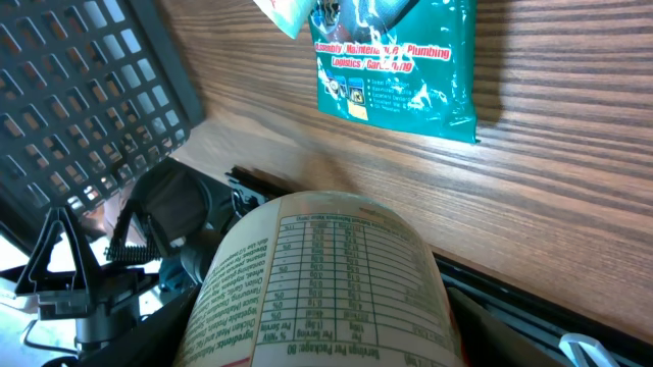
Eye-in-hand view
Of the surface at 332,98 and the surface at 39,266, the surface at 39,266 is higher.
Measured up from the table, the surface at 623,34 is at 0.0 cm.
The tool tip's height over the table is 17.0 cm.
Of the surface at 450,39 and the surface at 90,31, the surface at 90,31 is higher.
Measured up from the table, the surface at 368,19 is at 1.9 cm.
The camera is 20.0 cm above the table.
